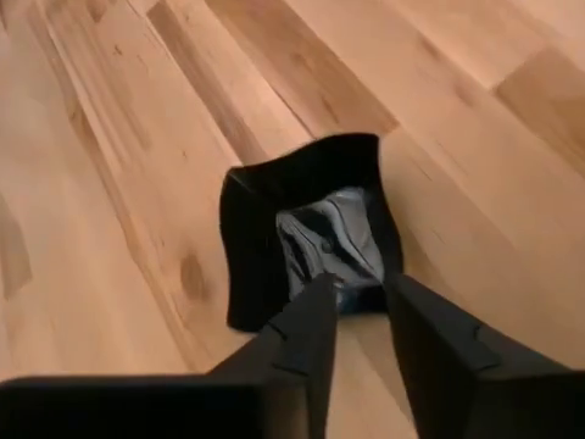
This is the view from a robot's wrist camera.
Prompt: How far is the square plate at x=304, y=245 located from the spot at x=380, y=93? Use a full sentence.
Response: The distance separating the square plate at x=304, y=245 and the spot at x=380, y=93 is roughly 103 mm.

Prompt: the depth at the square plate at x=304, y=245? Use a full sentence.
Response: Seen from the camera, the square plate at x=304, y=245 lies at a depth of 189 mm.

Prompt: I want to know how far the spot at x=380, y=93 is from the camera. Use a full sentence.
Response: Looking through the camera, the spot at x=380, y=93 is about 225 mm away.

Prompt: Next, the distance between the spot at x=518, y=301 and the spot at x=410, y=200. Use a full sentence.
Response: A straight line from the spot at x=518, y=301 to the spot at x=410, y=200 would be 70 mm long.

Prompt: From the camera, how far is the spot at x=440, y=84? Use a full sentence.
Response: In camera coordinates, the spot at x=440, y=84 has a depth of 210 mm.

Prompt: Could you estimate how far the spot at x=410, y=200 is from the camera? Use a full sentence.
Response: The z-distance from the camera to the spot at x=410, y=200 is 202 mm.

